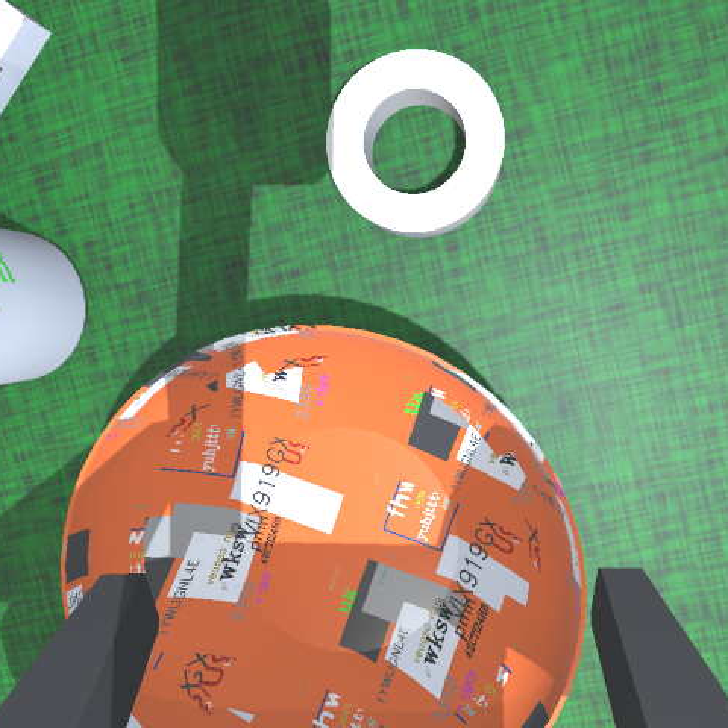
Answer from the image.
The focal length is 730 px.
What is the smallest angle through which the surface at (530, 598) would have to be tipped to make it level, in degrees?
50°.
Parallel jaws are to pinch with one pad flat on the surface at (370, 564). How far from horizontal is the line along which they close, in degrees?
90°.
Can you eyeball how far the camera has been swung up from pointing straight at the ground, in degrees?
10°.
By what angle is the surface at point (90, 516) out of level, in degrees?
72°.
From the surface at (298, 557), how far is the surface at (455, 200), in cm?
13.4 centimeters.
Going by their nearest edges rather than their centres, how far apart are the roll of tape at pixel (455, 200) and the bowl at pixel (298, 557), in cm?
3.8 centimeters.
